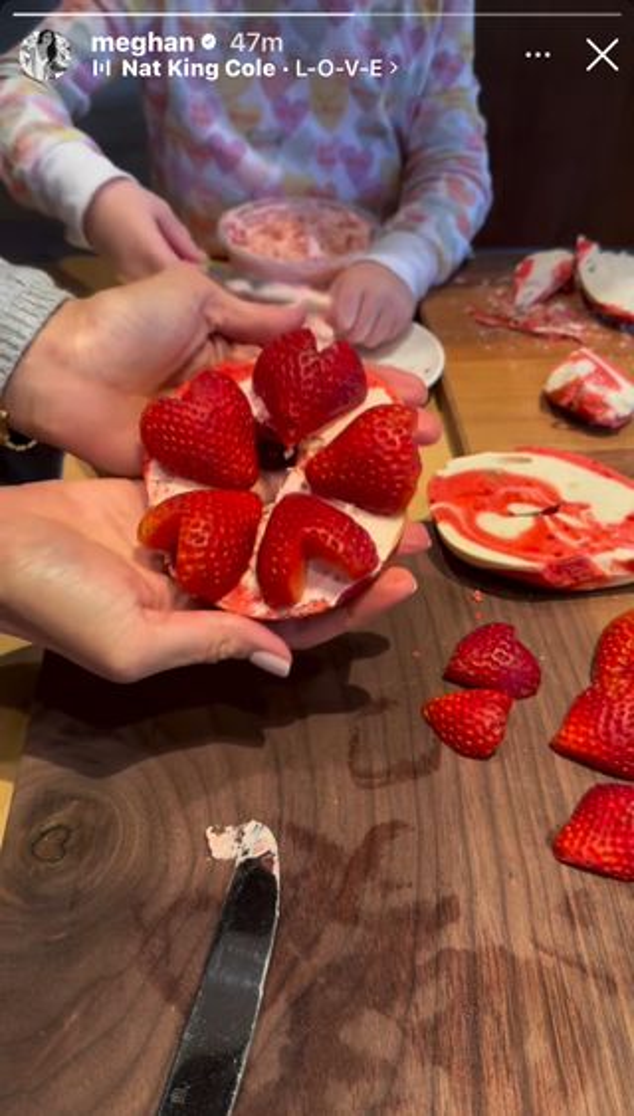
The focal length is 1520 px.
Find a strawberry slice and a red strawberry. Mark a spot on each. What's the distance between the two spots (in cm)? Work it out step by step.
Strawberry slice: at (306, 544), depth ≈ 48.8 cm
Red strawberry: at (205, 538), depth ≈ 48.5 cm
Difference in the image plane ≈ 3.2 cm
Depth difference = 48.8 − 48.5 = 0.3 cm
Straight-line distance = √(difference in the image plane² + depth difference²) = √(3.2² + 0.3²) = 3.2 cm
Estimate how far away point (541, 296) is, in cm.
68.8
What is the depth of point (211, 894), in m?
0.47
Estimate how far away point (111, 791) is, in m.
0.49
